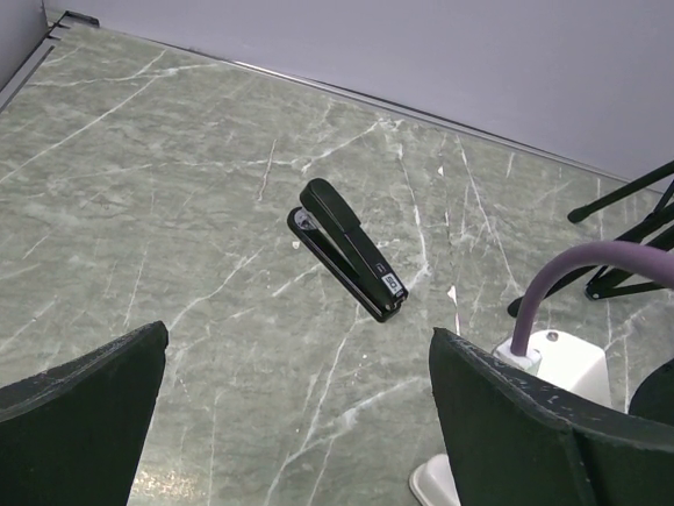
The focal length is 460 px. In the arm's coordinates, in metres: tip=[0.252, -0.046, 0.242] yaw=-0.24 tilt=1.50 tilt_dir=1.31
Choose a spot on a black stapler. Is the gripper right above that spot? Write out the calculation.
Black stapler: at (345, 249)
Where the gripper would land: (218, 482)
Gap right in the image ≈ 0.090 m
Gap up in the image ≈ 0.207 m
Image right, in the arm's axes = (cos(yaw), sin(yaw)) = (cos(-0.24), sin(-0.24)) = (0.971, -0.238)
Image up, in the arm's axes = (-sin(yaw), cos(yaw)) = (0.238, 0.971)
Move = gap right · image right + gap up · image up = 0.090 · (0.971, -0.238) + 0.207 · (0.238, 0.971) = (0.137, 0.180) m
Goal = tip + move = (0.252, -0.046) + (0.137, 0.180) = (0.389, 0.134) m
Length of the move = √(0.137² + 0.180²) = 0.226 m
Lined up (within 0.02 m)? 0.226 ≥ 0.02, so no
